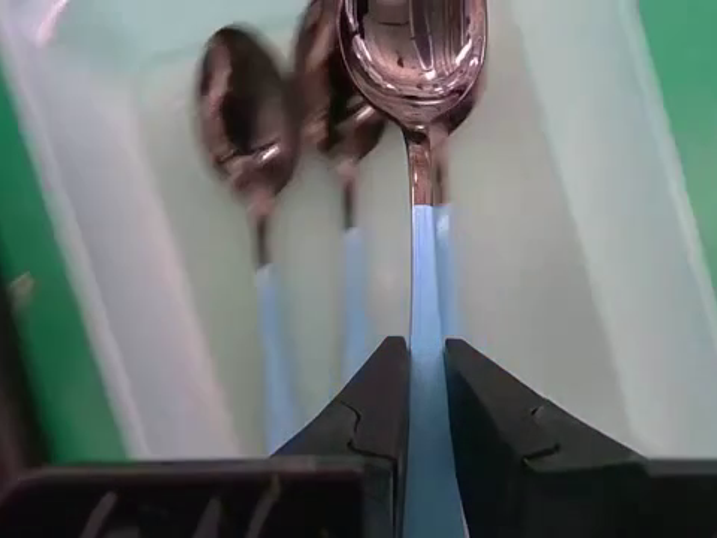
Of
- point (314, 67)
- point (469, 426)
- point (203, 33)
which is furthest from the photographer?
point (203, 33)

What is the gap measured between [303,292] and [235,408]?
0.059 metres

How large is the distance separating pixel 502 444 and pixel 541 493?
0.037ft

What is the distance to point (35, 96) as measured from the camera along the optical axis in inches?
8.18

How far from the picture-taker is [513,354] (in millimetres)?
217

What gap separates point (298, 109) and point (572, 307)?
14.8 cm

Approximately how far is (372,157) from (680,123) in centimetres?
14.3

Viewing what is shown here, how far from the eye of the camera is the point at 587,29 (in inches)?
8.32

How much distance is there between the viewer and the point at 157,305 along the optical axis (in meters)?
0.211

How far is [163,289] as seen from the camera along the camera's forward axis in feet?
0.691

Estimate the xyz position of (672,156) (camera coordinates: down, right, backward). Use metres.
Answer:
(-0.052, 0.145, -0.215)

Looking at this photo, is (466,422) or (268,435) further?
(268,435)

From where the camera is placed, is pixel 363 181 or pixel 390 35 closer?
pixel 390 35

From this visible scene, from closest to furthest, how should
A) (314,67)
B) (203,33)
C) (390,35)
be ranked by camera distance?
(390,35)
(314,67)
(203,33)

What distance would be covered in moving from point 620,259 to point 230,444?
0.636 ft

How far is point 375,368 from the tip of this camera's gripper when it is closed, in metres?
0.025

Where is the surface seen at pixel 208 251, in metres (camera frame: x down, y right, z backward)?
(-0.007, -0.064, -0.211)

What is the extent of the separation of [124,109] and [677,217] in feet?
0.820

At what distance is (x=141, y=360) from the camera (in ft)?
0.697

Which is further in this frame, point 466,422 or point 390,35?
point 390,35

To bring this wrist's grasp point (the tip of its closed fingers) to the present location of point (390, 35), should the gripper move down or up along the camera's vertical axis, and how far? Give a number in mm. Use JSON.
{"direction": "up", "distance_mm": 75}

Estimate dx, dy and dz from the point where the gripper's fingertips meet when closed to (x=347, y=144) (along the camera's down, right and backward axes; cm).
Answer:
(-7.0, -1.9, -8.4)

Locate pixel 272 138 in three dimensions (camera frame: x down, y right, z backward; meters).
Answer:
(-0.051, -0.033, -0.191)

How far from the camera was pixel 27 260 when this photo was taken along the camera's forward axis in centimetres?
21.1

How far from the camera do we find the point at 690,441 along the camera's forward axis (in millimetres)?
219

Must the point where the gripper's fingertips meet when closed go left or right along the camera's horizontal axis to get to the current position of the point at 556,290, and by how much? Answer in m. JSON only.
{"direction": "right", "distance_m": 0.075}

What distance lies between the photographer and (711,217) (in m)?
0.217
